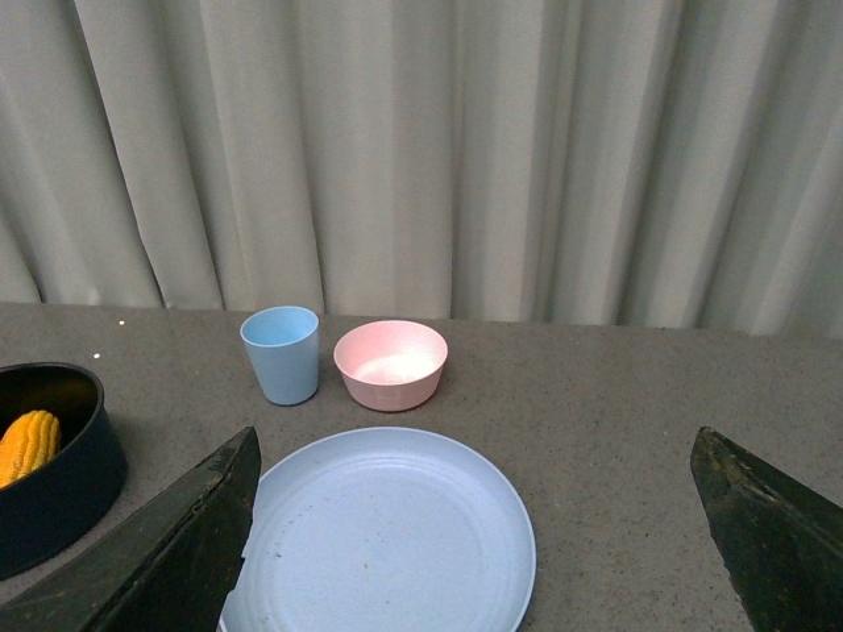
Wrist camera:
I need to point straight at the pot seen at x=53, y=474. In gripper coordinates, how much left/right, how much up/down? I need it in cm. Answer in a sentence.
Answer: Aligning the claw with the pot seen at x=53, y=474 in the gripper's own frame takes 27.4 cm left and 21.2 cm down.
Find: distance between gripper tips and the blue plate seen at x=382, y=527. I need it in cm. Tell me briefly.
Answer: 34.0 cm.
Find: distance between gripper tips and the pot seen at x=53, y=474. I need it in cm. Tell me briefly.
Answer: 39.6 cm.
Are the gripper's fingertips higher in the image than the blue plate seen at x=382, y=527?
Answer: Yes.
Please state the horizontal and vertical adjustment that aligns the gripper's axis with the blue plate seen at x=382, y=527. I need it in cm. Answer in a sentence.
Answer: Move the gripper 4.0 cm left and 27.4 cm down.
